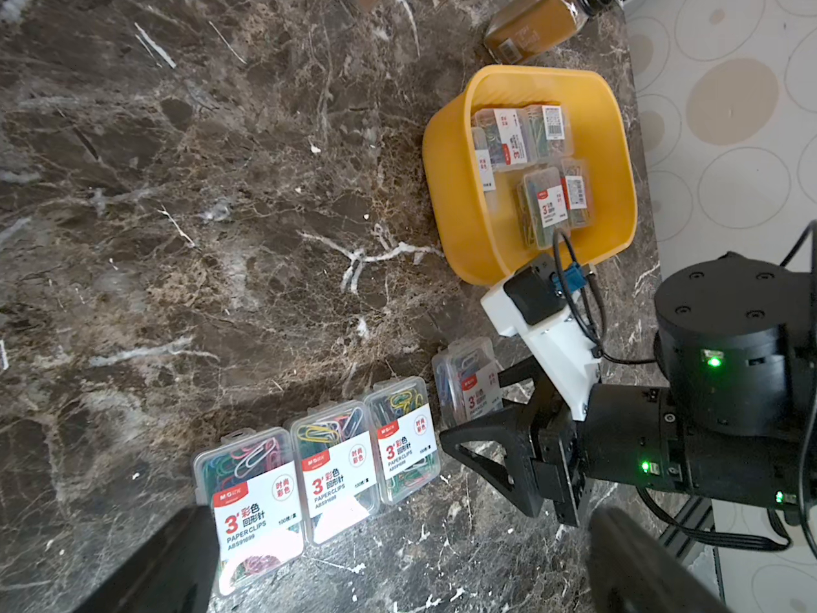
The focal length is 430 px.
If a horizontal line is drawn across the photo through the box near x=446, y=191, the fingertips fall below it.
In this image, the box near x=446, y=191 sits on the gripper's right.
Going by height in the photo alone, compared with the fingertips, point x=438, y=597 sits lower.
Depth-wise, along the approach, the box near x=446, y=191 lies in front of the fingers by 26.5 cm.
